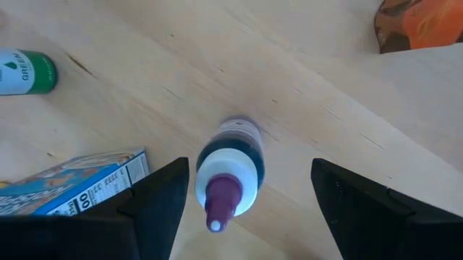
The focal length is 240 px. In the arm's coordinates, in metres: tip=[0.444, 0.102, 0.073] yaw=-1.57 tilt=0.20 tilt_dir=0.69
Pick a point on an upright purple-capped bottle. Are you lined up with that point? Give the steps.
Upright purple-capped bottle: pixel (228, 173)
Spot straight below the gripper: (253, 168)
Error right in the picture: about -0.010 m
Error up in the picture: about 0.003 m
Picture right, in the arm's axes = (cos(yaw), sin(yaw)) = (cos(-1.57), sin(-1.57)) = (0.001, -1.000)
Picture up, in the arm's axes = (-sin(yaw), cos(yaw)) = (1.000, 0.001)
Move = error right * picture right + error up * picture up = -0.010 * (0.001, -1.000) + 0.003 * (1.000, 0.001) = (0.003, 0.010) m
Goal = tip + move = (0.444, 0.102) + (0.003, 0.010) = (0.447, 0.112) m
Length of the move = sqrt(0.003^2 + 0.010^2) = 0.010 m
Lined up (within 0.02 m)? 0.010 < 0.02, so yes
